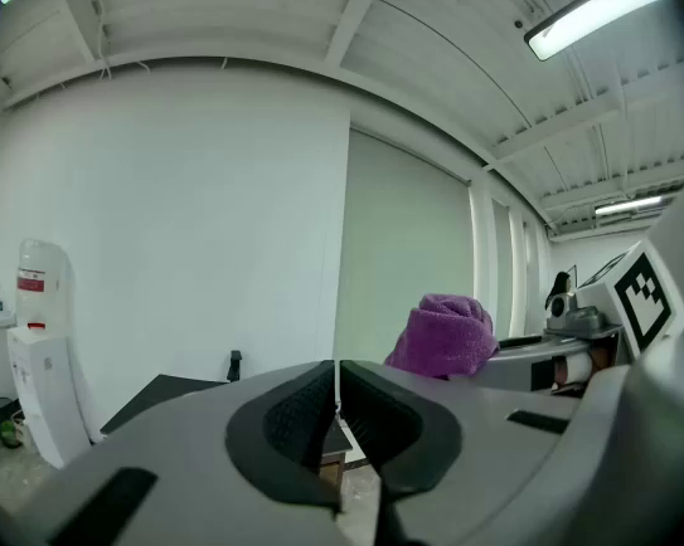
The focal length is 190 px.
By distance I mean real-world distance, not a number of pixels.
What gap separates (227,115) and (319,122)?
22.74 inches

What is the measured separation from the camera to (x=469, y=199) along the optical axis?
188.7 centimetres

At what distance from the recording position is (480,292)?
1.740 meters

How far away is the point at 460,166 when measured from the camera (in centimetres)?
170.7

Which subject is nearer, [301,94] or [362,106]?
[301,94]

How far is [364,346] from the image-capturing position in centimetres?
125.1

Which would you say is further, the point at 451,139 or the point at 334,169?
the point at 451,139

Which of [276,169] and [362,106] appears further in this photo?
[362,106]

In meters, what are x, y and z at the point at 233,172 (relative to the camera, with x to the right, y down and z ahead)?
(-0.565, -0.527, 0.842)

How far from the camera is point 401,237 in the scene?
4.695ft

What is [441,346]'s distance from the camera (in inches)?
4.72

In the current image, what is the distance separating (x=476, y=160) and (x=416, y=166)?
0.919 meters

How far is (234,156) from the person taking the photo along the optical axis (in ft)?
2.768

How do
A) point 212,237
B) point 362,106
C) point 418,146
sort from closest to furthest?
point 212,237, point 362,106, point 418,146

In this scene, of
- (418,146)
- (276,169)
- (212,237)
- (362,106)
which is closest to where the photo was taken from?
(212,237)

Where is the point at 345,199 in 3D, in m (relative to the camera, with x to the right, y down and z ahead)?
(0.028, -0.513, 1.268)

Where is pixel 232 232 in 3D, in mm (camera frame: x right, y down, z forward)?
(-533, -200, 835)

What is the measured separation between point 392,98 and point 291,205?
1.241 meters

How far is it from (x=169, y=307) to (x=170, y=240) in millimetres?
321

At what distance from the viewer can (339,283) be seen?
1206 millimetres

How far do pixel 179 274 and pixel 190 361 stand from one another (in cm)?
42.5

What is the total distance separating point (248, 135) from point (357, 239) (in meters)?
0.939

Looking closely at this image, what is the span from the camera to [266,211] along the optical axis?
90.2cm
